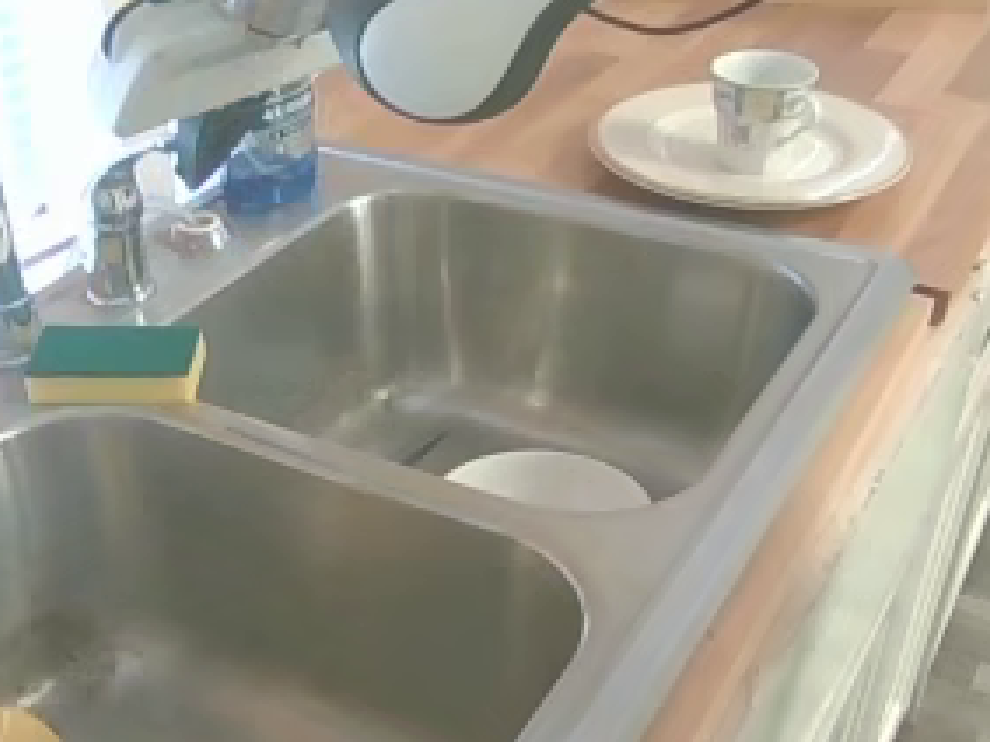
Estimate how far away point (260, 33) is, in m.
0.746
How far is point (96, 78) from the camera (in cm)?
73.8
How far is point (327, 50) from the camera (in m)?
0.820
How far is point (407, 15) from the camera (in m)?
0.600
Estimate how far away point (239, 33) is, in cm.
74.5
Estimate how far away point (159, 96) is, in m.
0.749
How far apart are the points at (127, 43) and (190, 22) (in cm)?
3.5
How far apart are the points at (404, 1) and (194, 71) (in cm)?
18.9
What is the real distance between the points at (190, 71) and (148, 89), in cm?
2.7
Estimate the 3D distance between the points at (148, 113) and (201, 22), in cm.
6.3
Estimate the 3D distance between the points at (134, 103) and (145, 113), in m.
0.016
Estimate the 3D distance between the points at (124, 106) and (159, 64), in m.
0.031
